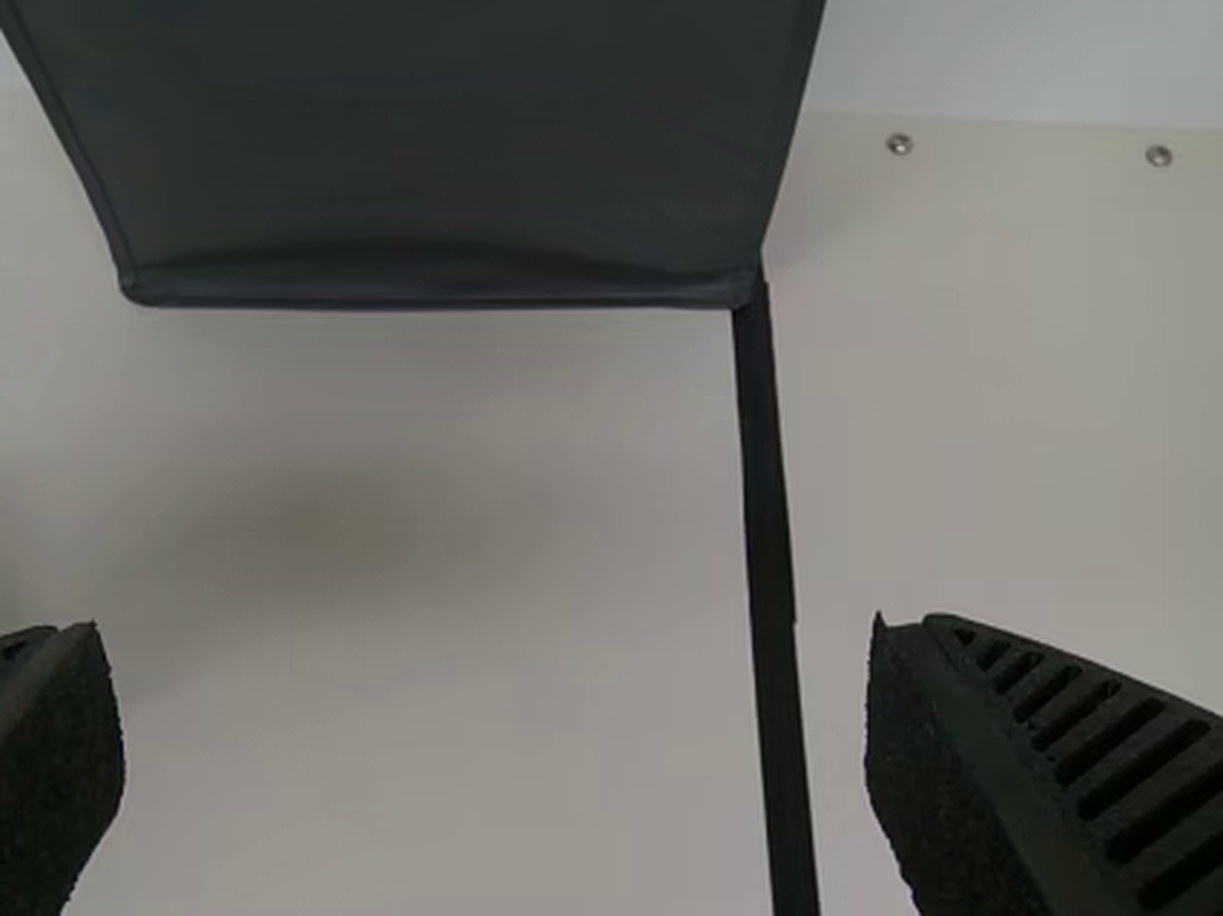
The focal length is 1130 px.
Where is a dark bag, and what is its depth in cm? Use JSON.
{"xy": [325, 99], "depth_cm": 41.5}
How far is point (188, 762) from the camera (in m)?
0.435
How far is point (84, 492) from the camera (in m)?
0.483
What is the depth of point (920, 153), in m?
0.587
